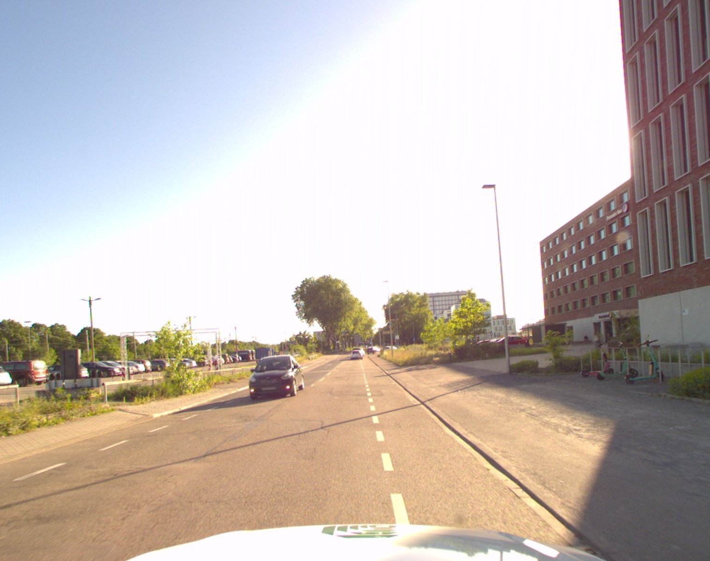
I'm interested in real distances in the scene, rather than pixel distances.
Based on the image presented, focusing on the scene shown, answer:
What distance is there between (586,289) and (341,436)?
7383cm

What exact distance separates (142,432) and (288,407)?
12.6 ft

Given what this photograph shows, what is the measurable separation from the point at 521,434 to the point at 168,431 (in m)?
6.94

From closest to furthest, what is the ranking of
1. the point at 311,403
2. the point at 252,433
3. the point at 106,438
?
1. the point at 252,433
2. the point at 106,438
3. the point at 311,403

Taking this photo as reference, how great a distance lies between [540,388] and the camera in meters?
12.6

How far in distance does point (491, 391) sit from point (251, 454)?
28.3ft

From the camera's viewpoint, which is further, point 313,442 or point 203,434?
point 203,434

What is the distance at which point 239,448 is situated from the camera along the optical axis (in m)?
6.86

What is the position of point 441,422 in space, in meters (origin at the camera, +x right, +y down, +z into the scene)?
(1.82, 2.96, 9.30)

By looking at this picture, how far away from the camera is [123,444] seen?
25.7 ft

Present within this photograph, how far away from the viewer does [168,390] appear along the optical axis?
19602 mm

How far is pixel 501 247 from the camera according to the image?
21.5 metres

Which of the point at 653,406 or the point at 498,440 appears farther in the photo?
the point at 653,406

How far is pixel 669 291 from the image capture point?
19.2m

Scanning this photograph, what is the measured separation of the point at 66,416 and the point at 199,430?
19.0 ft

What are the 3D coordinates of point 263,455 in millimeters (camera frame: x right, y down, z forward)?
(-1329, 2492, 6272)

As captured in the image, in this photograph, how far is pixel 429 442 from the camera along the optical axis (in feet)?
23.5

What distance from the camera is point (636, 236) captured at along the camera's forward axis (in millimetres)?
21568

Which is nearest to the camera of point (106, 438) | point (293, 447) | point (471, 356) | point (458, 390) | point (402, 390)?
point (293, 447)

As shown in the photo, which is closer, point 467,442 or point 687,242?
point 467,442

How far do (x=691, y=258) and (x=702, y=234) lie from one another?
3.80ft

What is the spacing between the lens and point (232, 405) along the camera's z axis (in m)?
13.4

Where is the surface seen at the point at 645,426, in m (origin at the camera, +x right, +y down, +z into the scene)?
(4.59, 2.28, 6.97)
